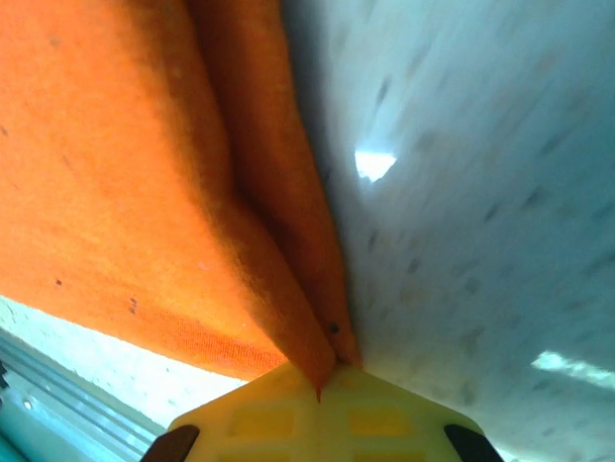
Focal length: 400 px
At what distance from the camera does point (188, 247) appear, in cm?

8.7 cm

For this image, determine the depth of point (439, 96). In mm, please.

51 mm

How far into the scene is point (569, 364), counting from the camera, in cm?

6.2 cm

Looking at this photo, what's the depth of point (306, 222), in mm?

70 mm

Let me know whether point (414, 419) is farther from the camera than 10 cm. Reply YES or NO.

NO

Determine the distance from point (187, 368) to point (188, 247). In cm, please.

7.1 cm

